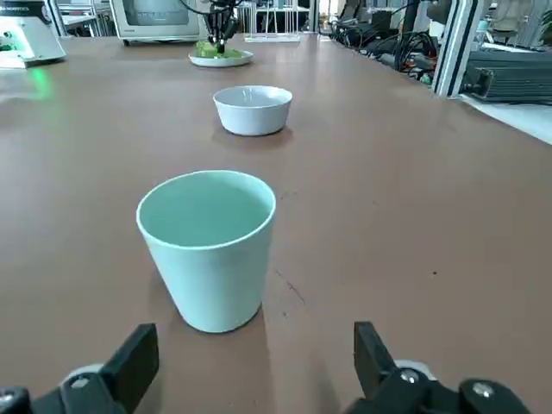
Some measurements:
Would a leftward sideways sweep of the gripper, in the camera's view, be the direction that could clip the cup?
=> yes
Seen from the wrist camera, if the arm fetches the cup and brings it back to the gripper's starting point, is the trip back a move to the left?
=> no
